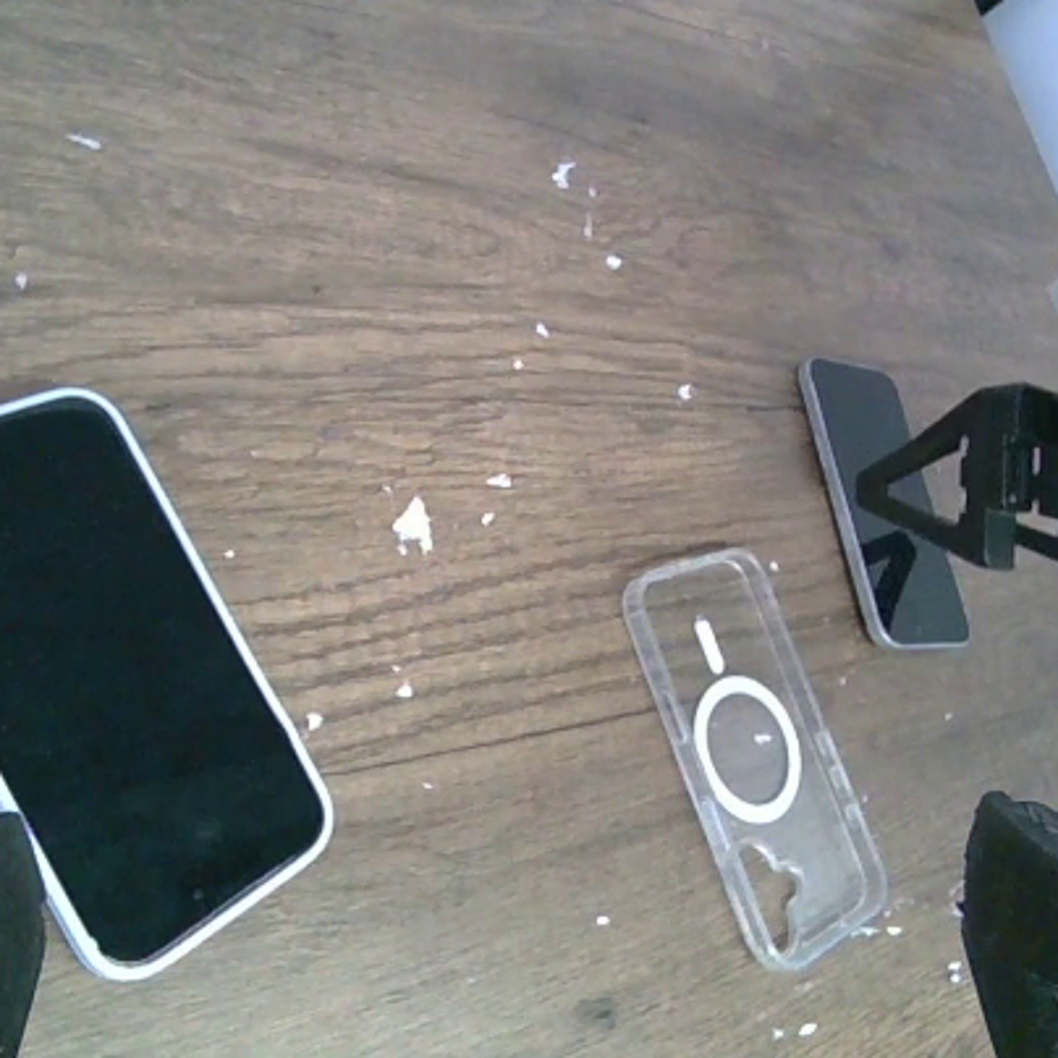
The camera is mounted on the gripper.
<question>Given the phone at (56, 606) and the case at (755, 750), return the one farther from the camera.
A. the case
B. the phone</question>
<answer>A</answer>
